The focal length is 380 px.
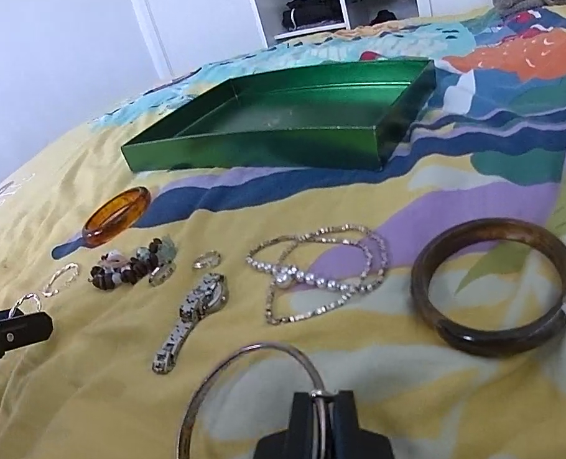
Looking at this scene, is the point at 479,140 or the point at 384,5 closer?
the point at 479,140

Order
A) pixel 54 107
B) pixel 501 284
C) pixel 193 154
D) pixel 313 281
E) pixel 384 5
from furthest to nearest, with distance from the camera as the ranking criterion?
pixel 54 107 > pixel 384 5 > pixel 193 154 > pixel 313 281 > pixel 501 284

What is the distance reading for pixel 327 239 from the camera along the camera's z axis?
0.702 feet

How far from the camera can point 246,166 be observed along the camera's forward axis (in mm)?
333

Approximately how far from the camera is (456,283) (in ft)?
0.510

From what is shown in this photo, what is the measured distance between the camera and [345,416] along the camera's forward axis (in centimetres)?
9.6

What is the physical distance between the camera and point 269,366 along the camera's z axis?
0.153 m

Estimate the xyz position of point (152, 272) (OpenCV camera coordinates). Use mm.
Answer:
(-89, 26, 249)

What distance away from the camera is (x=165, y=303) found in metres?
0.215

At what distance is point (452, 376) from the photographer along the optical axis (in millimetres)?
120

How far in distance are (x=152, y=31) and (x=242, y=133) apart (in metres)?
2.647

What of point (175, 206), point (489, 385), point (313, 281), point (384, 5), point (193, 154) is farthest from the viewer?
point (384, 5)

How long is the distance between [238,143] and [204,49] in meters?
2.424

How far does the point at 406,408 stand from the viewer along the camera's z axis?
0.384 ft

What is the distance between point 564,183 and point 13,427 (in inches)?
14.08

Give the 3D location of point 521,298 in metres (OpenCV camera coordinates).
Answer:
(0.098, 0.025, 0.133)

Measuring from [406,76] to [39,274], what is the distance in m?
0.448

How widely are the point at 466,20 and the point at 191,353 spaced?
1.062 meters

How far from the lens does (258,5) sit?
155.5 cm

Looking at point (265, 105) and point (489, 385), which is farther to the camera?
point (265, 105)

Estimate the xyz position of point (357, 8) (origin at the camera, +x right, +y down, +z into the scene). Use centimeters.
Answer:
(30.8, -105.8, 155.6)

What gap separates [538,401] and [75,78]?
2516mm

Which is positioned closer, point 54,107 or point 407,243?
point 407,243
